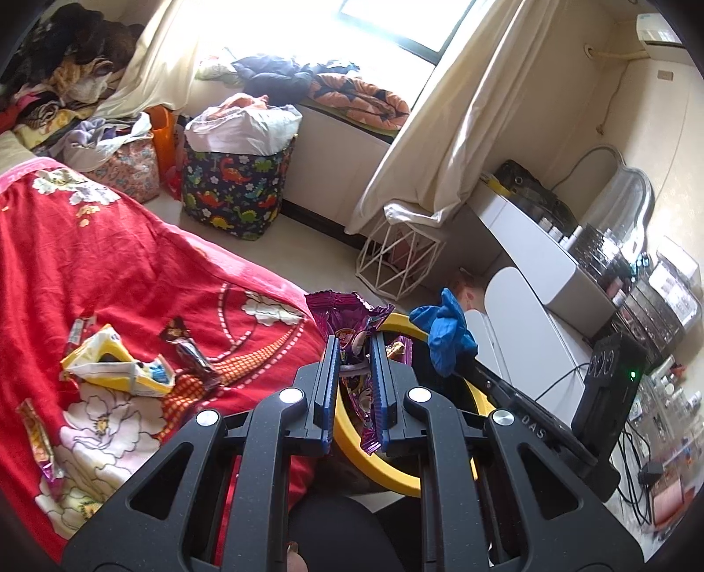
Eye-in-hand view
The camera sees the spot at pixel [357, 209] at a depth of 131.8 cm.
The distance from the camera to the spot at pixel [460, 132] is 98.9 cm.
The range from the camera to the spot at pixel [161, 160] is 112.7 cm.
